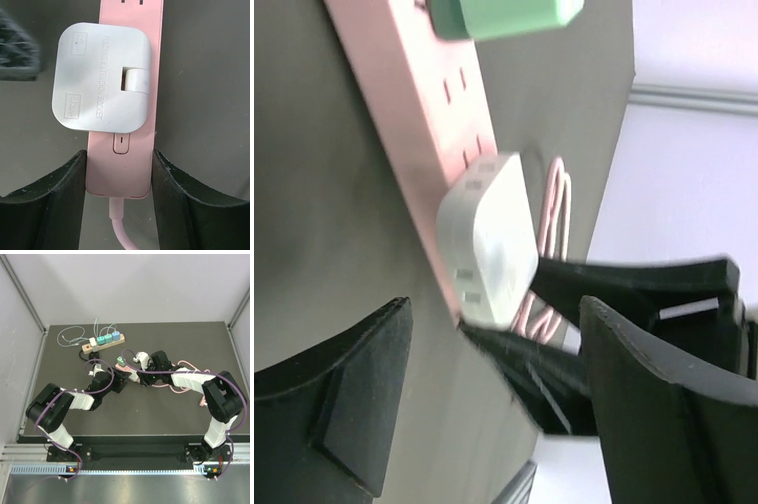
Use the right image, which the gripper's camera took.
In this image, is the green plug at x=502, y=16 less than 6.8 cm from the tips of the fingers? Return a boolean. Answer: false
